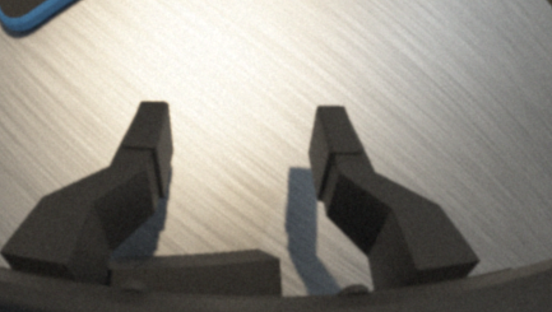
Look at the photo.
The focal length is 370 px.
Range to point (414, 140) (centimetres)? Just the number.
15
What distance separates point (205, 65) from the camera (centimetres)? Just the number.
13
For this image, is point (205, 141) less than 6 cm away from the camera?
No.
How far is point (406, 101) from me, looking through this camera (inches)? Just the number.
6
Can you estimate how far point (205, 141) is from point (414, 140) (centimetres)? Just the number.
9
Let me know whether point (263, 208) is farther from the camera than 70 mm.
Yes.
